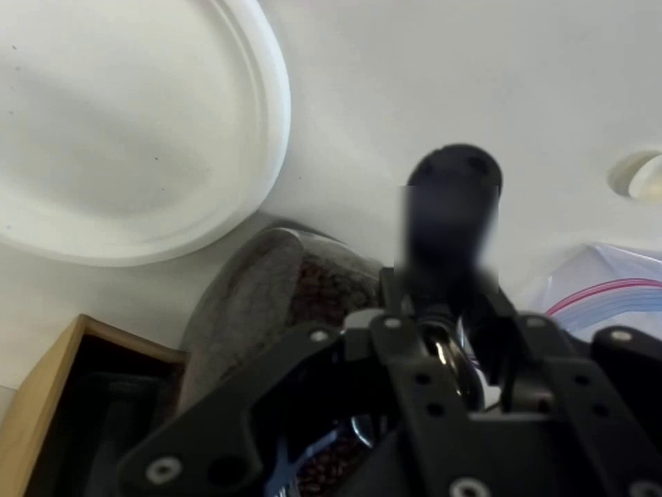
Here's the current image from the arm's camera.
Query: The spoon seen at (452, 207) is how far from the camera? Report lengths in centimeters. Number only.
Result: 16.1
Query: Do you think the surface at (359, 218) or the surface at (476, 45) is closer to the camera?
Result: surface at (476, 45)
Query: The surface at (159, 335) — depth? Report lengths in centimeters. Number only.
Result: 41.0
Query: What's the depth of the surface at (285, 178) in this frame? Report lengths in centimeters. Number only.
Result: 32.3
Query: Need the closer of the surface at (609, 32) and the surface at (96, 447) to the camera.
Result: surface at (609, 32)
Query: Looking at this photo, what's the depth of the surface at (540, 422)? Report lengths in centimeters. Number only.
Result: 9.2
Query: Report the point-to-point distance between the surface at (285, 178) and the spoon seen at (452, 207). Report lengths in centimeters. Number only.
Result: 17.9
